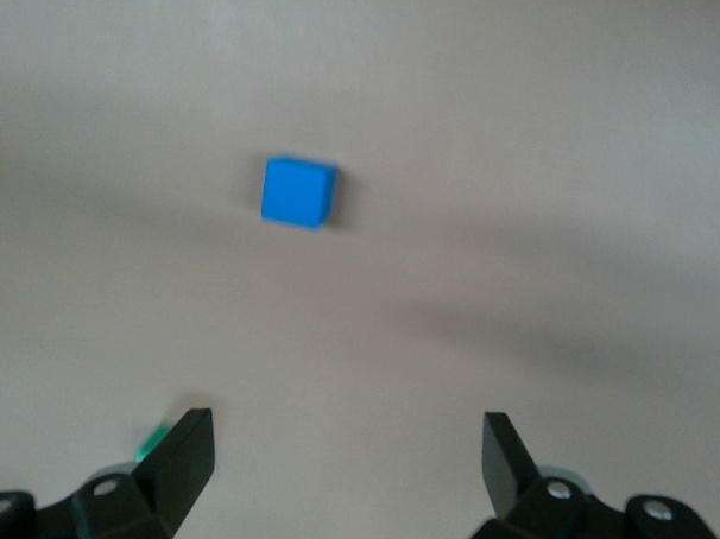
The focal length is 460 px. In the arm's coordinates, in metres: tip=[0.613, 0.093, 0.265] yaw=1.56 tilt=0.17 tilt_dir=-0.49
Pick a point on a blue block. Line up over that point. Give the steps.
Blue block: at (297, 192)
Where the gripper would land: (391, 244)
Offset right in the picture ≈ -0.071 m
Offset up in the picture ≈ 0.054 m
Picture right, in the arm's axes = (cos(yaw), sin(yaw)) = (cos(1.56), sin(1.56)) = (0.011, 1.000)
Picture up, in the arm's axes = (-sin(yaw), cos(yaw)) = (-1.000, 0.011)
Move = offset right × picture right + offset up × picture up = -0.071 × (0.011, 1.000) + 0.054 × (-1.000, 0.011) = (-0.055, -0.070) m
New position = tip + move = (0.613, 0.093) + (-0.055, -0.070) = (0.558, 0.023) m
Distance to move = √((-0.055)² + (-0.070)²) = 0.089 m
Lined up to begin with (within 0.02 m)? 0.089 ≥ 0.02, so no
